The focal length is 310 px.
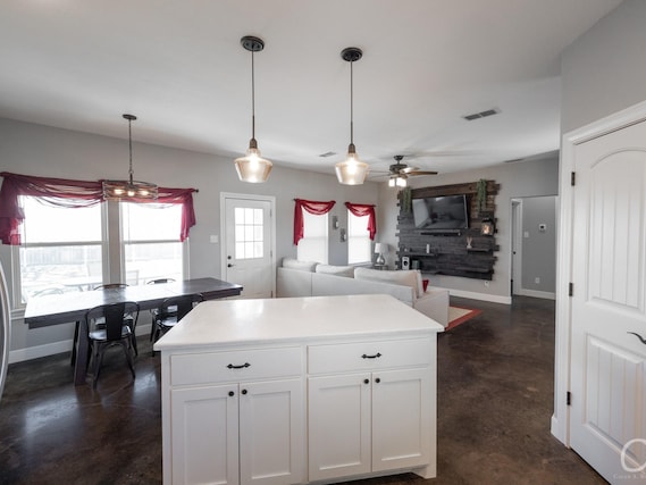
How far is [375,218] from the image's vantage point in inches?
302

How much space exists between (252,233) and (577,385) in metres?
4.80

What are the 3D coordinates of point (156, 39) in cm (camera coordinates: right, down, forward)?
(-107, -132, 205)

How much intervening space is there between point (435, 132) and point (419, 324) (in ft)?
9.58

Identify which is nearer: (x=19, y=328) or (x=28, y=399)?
(x=28, y=399)

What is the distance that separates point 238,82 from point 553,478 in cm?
348

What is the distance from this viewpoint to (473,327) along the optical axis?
435 centimetres

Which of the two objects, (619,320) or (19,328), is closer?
(619,320)

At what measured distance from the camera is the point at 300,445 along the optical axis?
160cm

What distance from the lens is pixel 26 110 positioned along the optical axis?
326cm

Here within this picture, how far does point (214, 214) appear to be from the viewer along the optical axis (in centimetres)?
502

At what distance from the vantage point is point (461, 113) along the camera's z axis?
10.4 ft

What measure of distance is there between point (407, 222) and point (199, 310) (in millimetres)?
5842

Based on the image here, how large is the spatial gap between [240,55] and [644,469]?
11.0 feet

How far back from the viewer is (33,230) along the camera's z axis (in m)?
3.66

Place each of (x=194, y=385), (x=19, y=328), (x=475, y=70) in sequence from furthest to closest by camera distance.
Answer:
(x=19, y=328) → (x=475, y=70) → (x=194, y=385)

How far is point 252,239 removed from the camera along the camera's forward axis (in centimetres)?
559

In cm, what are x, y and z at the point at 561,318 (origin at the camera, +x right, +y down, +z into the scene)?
(159, 51, 198)

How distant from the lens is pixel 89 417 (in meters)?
2.45

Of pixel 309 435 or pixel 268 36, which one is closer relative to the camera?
pixel 309 435

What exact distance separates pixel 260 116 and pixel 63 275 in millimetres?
3051

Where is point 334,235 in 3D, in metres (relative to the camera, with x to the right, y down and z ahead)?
(0.27, -0.15, 6.82)

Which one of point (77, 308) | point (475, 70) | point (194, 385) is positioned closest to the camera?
point (194, 385)
